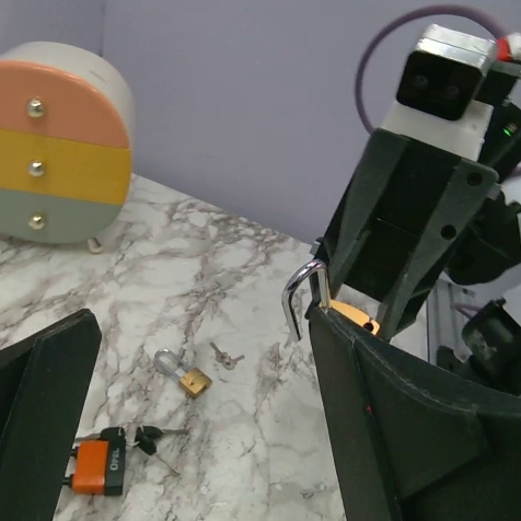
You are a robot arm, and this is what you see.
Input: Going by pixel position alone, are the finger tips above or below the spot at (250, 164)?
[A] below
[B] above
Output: A
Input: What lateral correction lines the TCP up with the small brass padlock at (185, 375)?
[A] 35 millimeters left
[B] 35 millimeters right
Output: A
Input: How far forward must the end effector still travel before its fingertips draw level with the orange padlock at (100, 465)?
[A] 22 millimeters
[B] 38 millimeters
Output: A
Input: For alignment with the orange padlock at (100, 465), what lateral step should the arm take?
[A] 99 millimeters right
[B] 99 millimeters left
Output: B
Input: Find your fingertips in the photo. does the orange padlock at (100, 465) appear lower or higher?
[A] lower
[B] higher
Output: A
